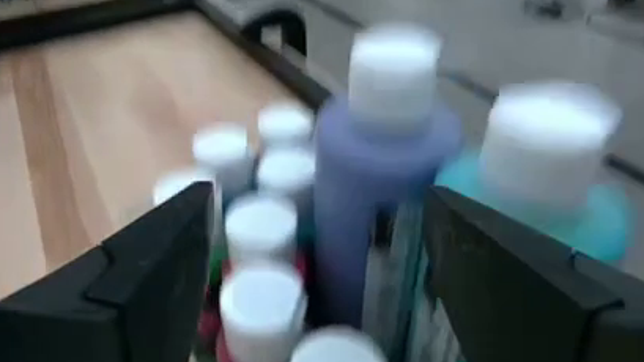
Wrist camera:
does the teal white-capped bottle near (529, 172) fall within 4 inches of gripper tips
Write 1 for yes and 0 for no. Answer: 1
